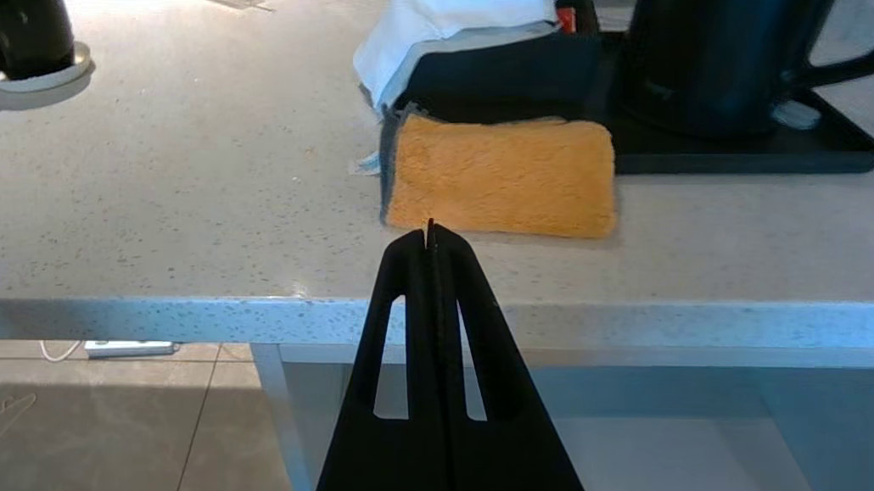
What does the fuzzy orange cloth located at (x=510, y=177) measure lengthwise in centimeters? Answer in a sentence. The longest side of the fuzzy orange cloth located at (x=510, y=177) is approximately 13.5 cm.
